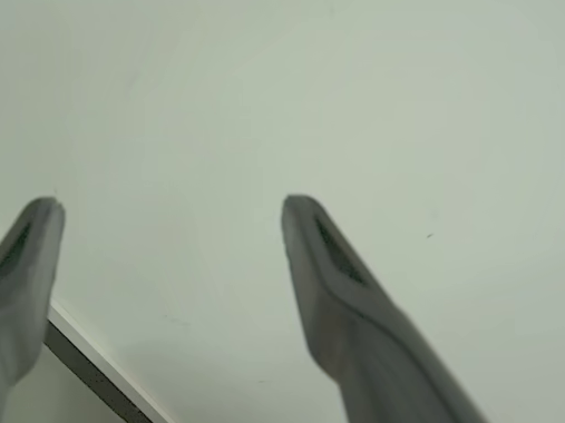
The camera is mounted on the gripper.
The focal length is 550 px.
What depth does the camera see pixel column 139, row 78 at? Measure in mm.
Around 614 mm.
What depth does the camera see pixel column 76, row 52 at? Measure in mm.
Around 582 mm.
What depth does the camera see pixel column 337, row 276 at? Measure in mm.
Around 85 mm.
